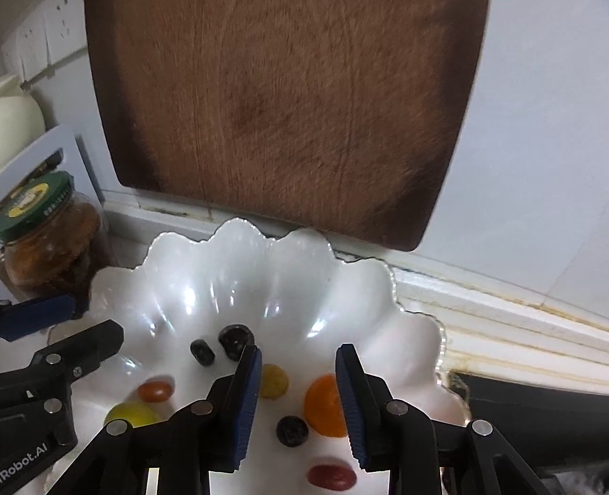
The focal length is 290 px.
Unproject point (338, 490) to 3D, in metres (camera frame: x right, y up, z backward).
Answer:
(0.024, -0.157, -0.140)

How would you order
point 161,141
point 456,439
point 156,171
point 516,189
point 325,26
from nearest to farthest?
1. point 456,439
2. point 325,26
3. point 516,189
4. point 161,141
5. point 156,171

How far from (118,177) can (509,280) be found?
1.210ft

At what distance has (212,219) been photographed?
0.28m

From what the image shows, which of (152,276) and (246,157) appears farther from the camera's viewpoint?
(152,276)

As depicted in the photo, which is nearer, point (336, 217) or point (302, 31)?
point (302, 31)

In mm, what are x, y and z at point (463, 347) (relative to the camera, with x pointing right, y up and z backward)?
(151, -90, -234)

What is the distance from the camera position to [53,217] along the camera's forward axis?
152mm

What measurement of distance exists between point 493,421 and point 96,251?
361 millimetres

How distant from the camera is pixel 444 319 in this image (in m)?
0.25

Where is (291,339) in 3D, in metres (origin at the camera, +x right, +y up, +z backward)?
(-0.011, -0.075, -0.231)

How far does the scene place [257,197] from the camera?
0.653 ft

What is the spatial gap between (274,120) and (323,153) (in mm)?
34

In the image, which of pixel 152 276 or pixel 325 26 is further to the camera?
pixel 152 276

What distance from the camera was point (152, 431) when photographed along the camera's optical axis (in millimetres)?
63

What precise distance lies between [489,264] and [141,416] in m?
0.28

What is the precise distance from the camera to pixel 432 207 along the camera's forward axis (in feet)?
0.52

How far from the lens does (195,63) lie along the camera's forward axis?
0.469 ft

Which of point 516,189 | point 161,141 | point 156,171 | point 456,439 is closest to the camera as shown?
point 456,439

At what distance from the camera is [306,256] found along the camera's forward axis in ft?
0.77

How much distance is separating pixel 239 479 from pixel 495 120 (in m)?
0.29

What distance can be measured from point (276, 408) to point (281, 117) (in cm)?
19.4

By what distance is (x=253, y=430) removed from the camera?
0.17 metres
